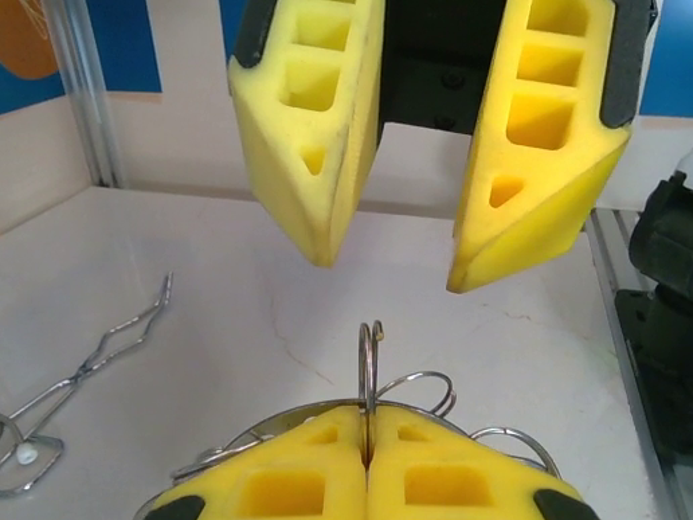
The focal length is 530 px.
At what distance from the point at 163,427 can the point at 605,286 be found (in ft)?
1.38

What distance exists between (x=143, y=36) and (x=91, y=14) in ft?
0.27

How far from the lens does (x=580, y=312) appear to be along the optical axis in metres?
0.48

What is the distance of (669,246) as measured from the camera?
34.8 cm

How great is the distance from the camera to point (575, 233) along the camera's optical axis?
9.9cm

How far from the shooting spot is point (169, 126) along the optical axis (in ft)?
2.63

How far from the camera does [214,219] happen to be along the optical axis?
0.68 m

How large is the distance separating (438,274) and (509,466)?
1.591ft

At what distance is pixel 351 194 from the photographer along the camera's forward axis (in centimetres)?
10.2

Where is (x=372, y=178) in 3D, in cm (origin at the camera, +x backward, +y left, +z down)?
(-74.6, -3.7, -11.6)

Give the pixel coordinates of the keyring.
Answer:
(370, 355)

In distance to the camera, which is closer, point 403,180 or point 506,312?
point 506,312

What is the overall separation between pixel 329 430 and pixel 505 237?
0.04 metres

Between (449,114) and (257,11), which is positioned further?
(449,114)

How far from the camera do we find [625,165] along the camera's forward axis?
0.65 metres

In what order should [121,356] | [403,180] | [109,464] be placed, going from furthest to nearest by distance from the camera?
1. [403,180]
2. [121,356]
3. [109,464]

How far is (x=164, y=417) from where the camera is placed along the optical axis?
0.39 m

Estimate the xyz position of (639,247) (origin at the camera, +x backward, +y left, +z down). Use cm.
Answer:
(-36.9, -21.0, -0.9)
